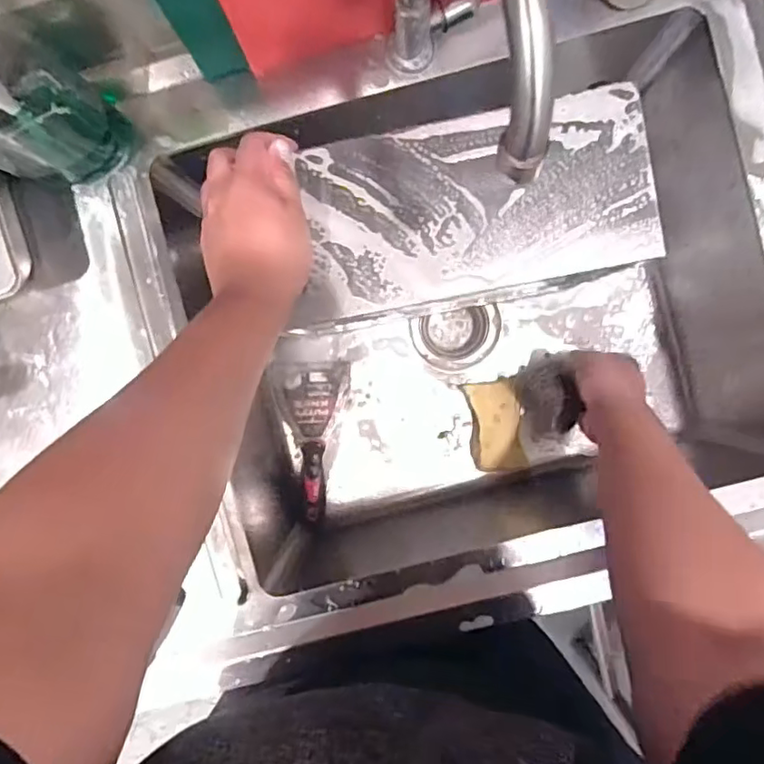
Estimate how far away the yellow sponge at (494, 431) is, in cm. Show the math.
Opposite edges: (488, 382), (502, 472)
Real size ≈ 11.3 cm
Size in pixels = √((502 - 488)² + (472 - 382)²) = 91 px
Focal length ≈ 600 px
Depth = focal length × real size / size in pixels = 600 × 11.3 / 91 = 74.5 cm
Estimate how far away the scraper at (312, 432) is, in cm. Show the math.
Opposite edges: (337, 360), (307, 522)
Real size ≈ 20.4 cm
Size in pixels = √((337 - 307)² + (522 - 360)²) = 165 px
Depth = focal length × real size / size in pixels = 600 × 20.4 / 165 = 74.2 cm
